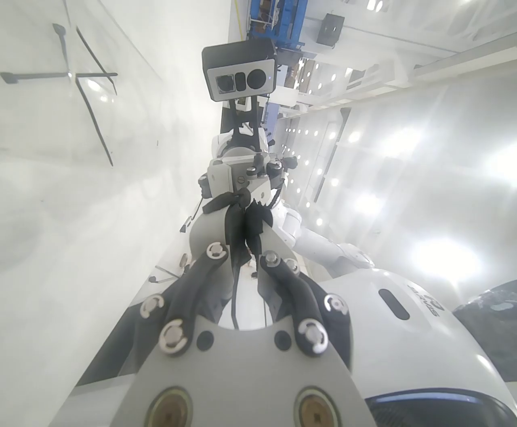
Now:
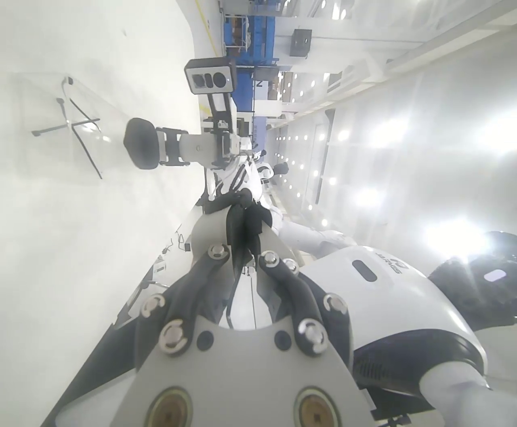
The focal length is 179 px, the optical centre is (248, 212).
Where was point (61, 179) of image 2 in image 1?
[52, 161]
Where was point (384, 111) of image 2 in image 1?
[400, 119]
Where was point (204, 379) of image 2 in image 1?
on the gripper
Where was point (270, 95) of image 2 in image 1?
[287, 82]
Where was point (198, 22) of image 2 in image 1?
out of view
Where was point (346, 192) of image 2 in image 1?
[346, 196]
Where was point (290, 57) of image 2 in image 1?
[316, 44]
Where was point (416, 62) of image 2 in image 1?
[444, 72]
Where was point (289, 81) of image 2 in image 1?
[309, 71]
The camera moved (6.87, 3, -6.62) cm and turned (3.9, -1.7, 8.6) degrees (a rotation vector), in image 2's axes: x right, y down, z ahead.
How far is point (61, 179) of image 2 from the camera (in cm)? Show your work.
Same point in image 1: (52, 161)
Lens distortion: small
Corrected for the turn = (52, 161) rotated by (-3.9, 1.7, -8.6) degrees = (61, 203)
Disparity in y = 203 - 179 = 24 px
Pixels from centre = 203 - 212 = -9 px
Depth = (focal length · move down - pixels from centre · move ahead) / disparity = (179 · 3 - (-9) · (-6.62)) / 24 = (537 - 59.58) / 24 = 477.42 / 24 = 19.9 cm
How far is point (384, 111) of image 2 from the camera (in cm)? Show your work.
Same point in image 1: (400, 119)
Lens distortion: small
Corrected for the turn = (400, 119) rotated by (-3.9, 1.7, -8.6) degrees = (389, 110)
Disparity in x = 389 - 384 = 5 px, too small to triangulate
Depth by eye ≈ 415.2 cm
